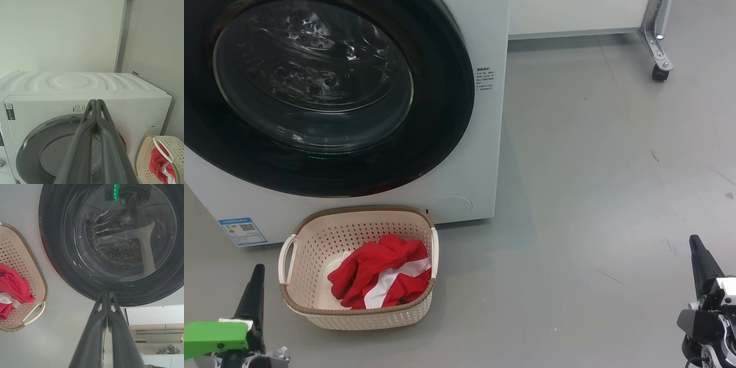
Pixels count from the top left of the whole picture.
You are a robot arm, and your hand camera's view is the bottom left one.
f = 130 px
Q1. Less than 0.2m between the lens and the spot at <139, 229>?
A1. Nope

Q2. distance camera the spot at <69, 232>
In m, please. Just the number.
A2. 0.392

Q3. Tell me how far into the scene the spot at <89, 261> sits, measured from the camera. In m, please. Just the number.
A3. 0.453

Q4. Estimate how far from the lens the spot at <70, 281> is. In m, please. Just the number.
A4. 0.453

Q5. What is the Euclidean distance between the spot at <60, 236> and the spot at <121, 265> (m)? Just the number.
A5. 0.225

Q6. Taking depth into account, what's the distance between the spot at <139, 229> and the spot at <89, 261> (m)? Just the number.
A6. 0.196

